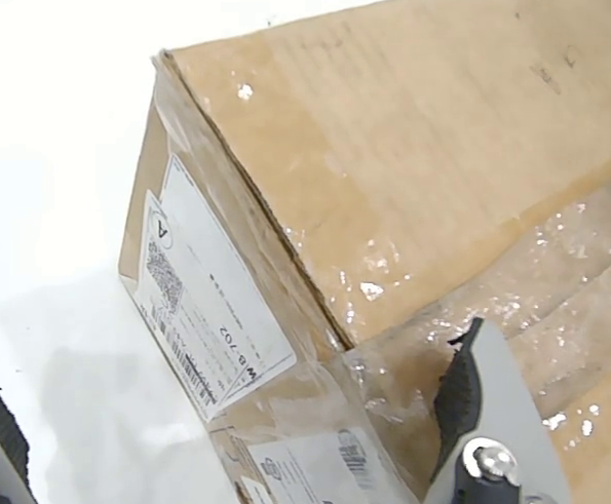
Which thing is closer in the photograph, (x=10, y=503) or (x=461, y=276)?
(x=10, y=503)

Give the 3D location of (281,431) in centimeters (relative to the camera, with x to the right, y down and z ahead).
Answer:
(-0.8, 6.2, 16.6)

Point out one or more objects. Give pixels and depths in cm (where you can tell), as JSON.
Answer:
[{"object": "cardboard box", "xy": [455, 88], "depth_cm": 17.9}, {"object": "clear tape", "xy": [610, 240]}]

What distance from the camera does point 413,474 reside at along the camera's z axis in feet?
0.389

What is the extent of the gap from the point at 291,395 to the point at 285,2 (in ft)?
1.178

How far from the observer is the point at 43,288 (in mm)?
245

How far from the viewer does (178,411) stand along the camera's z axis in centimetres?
25.0

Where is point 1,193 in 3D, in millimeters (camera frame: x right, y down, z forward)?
(-170, -35, 256)

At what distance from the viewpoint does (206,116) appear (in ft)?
0.427

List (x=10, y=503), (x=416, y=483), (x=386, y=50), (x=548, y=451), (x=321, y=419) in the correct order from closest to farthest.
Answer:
(x=10, y=503) < (x=548, y=451) < (x=416, y=483) < (x=321, y=419) < (x=386, y=50)

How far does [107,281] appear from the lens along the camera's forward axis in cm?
26.2

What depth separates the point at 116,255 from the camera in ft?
0.887

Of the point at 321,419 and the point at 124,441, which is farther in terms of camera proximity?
the point at 124,441

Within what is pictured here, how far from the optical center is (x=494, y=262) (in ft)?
0.506

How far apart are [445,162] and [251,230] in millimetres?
67

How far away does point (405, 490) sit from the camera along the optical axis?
4.74 inches

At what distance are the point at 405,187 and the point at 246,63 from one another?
5.7 centimetres

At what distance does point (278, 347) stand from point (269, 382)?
0.020 meters
